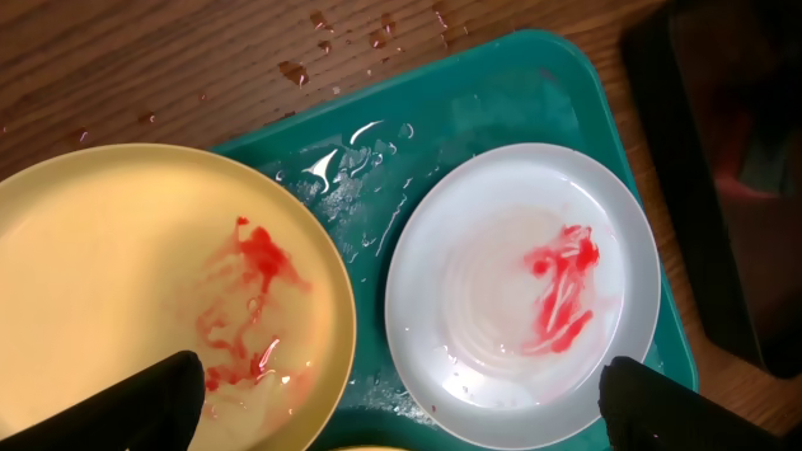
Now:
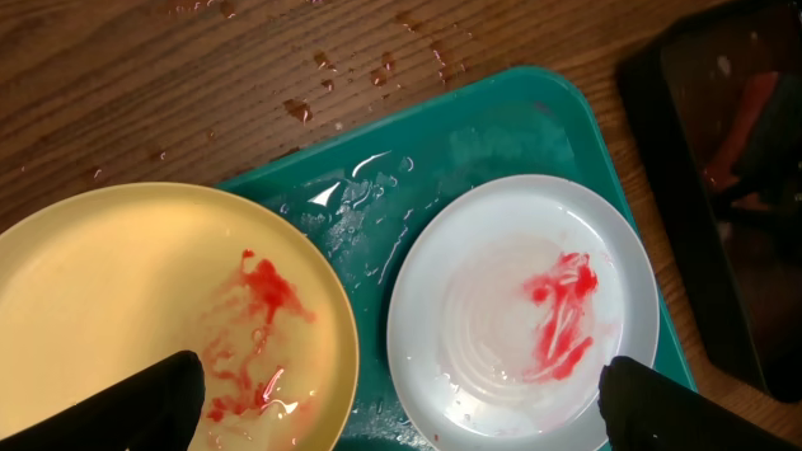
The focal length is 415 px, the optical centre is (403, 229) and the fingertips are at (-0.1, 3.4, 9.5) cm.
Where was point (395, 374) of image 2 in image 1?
[393, 346]
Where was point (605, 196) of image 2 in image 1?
[610, 167]
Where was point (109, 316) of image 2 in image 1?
[100, 284]
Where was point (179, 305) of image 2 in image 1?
[172, 273]
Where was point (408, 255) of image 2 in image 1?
[407, 226]
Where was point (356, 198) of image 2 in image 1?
[354, 166]
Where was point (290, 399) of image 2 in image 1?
[286, 369]
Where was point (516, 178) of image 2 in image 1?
[519, 147]
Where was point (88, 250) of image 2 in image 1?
[76, 215]
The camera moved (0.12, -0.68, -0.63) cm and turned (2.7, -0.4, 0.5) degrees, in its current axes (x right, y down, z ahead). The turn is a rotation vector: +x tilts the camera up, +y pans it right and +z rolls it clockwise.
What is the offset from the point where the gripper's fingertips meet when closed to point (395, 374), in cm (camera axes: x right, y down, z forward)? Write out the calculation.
Match in image 1: (393, 346)
Lens distortion: small
With the camera's turn undone = (393, 346) rotated by (-2.7, 0.4, -0.5) degrees = (397, 367)
Disparity in y = 367 - 374 = -7 px, too small to triangulate
Depth by eye ≈ 23.8 cm
Right of the camera = (x - centre x) · depth / focal length = (395 - 403) · 23.8 / 415 = -0.5 cm
Down from the camera = (y - centre y) · depth / focal length = (374 - 229) · 23.8 / 415 = 8.3 cm
Offset = (right, down, depth) - fingertips = (-0.5, 8.3, 23.8) - (-0.1, 3.4, 9.5) = (-0.4, 4.9, 14.3) cm
Between the fingers? no
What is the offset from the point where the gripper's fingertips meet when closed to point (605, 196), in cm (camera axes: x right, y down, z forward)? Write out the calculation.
Match in image 1: (610, 167)
Lens distortion: small
With the camera's turn undone = (610, 167) rotated by (-2.7, 0.4, -0.5) degrees = (612, 185)
Disparity in y = 185 - 196 = -11 px
Pixels from centre = 185 - 229 = -44 px
Depth = (focal length · move down - pixels from centre · move ahead) / disparity = (415 · (-0.68) - (-44) · (-0.63)) / (-11) = (-282.2 - 27.72) / (-11) = -309.92 / (-11) = 28.2 cm
Right of the camera ≈ 13.9 cm
Down from the camera ≈ -2.3 cm
Offset = (right, down, depth) - fingertips = (13.9, -2.3, 28.2) - (-0.1, 3.4, 9.5) = (14.0, -5.7, 18.7) cm
Between the fingers? no
